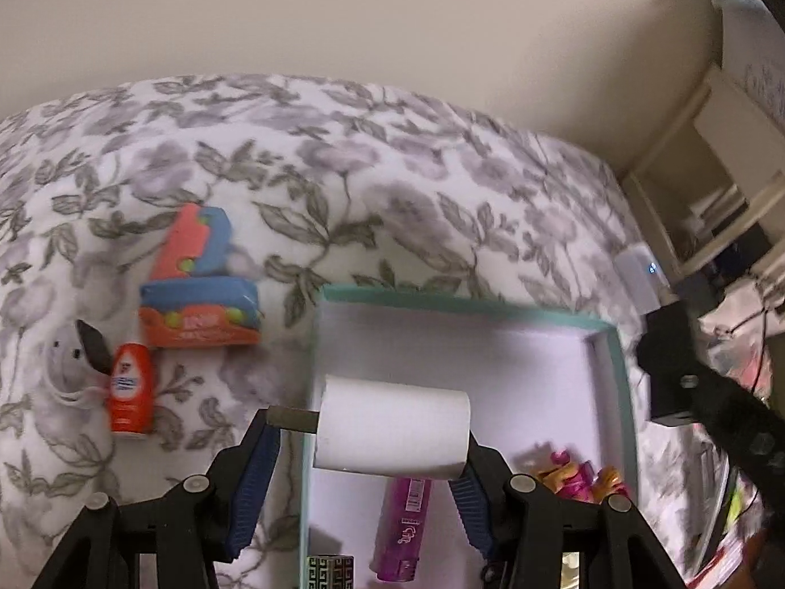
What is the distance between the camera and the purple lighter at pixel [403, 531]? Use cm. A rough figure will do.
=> 16 cm.
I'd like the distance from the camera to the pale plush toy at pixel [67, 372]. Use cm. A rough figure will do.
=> 17 cm.
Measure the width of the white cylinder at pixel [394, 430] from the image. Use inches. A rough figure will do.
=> 1 in.
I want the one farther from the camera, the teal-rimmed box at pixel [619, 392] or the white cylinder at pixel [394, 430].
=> The teal-rimmed box.
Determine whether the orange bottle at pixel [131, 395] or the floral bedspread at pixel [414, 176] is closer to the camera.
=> The orange bottle.
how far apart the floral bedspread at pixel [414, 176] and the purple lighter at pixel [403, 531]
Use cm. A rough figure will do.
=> 27 cm.
